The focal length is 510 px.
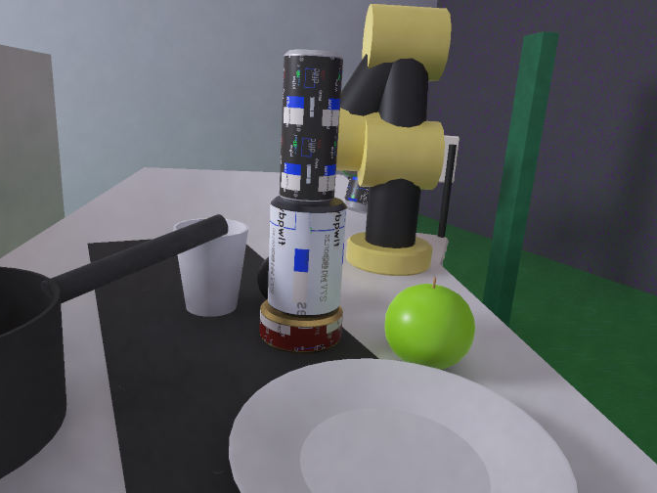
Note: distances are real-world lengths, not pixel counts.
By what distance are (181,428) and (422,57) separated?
57.6 centimetres

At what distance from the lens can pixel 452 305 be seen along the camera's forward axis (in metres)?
0.46

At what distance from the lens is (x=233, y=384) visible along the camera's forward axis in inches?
17.17

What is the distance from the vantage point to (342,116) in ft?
2.39

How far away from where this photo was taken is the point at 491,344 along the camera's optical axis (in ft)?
1.80

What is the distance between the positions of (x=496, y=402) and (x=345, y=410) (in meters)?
0.12

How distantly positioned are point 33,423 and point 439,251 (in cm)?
160.4

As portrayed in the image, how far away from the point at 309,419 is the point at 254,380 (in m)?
0.08

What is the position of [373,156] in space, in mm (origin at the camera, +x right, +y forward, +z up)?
(63, 706, 125)

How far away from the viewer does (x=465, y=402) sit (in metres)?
0.41

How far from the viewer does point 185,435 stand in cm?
36.7

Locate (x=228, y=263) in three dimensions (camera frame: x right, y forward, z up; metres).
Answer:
(-0.109, 0.549, -0.018)

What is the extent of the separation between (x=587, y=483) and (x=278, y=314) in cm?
28.4

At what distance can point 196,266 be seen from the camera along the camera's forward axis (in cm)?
54.2

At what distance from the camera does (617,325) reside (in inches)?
97.23

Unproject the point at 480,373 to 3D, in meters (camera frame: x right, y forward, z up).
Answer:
(0.144, 0.488, -0.120)

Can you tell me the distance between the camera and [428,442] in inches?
14.70

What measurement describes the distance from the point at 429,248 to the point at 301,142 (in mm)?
377
